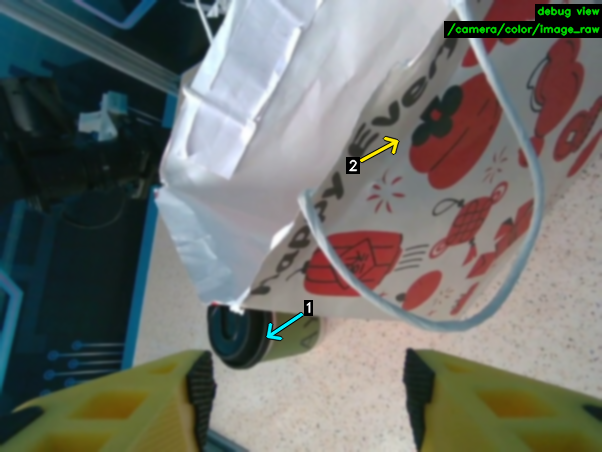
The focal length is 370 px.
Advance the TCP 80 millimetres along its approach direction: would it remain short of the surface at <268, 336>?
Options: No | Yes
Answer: Yes
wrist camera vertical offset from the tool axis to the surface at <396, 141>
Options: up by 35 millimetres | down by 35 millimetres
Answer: up by 35 millimetres
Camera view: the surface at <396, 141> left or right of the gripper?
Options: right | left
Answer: right
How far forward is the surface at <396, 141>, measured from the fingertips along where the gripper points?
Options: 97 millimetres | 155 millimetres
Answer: 97 millimetres
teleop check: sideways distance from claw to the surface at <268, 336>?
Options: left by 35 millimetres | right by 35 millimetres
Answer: left by 35 millimetres
